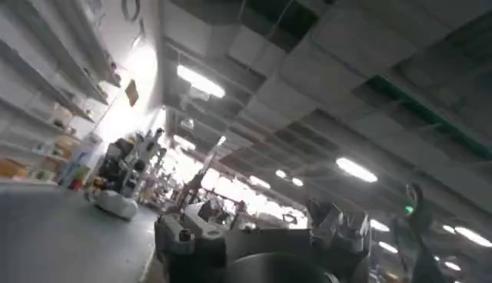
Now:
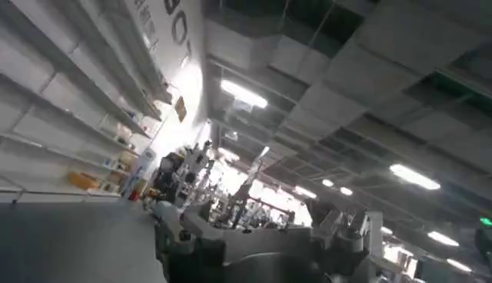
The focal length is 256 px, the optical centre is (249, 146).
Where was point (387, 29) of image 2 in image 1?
[339, 30]
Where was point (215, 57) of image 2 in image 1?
[172, 40]
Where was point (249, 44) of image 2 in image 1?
[207, 30]
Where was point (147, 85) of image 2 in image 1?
[90, 64]
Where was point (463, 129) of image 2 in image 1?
[398, 129]
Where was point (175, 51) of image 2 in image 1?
[125, 29]
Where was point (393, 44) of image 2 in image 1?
[343, 45]
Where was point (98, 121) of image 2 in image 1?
[26, 100]
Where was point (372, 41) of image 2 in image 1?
[325, 41]
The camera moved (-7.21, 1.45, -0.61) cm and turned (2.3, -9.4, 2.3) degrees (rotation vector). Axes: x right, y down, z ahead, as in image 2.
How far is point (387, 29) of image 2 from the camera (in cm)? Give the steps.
Same point in image 1: (339, 30)
Lens distortion: small
With the camera's turn undone = (339, 30) rotated by (-2.3, 9.4, -2.3) degrees = (382, 30)
Shift in x = 382 − 387 = -5 px, too small to triangulate
Depth by eye ≈ 282.4 cm
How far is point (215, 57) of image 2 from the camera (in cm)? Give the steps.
Same point in image 1: (172, 40)
Lens distortion: small
With the camera's turn undone = (172, 40) rotated by (-2.3, 9.4, -2.3) degrees = (213, 58)
Shift in x = 213 − 215 = -2 px, too small to triangulate
Depth by eye ≈ 585.4 cm
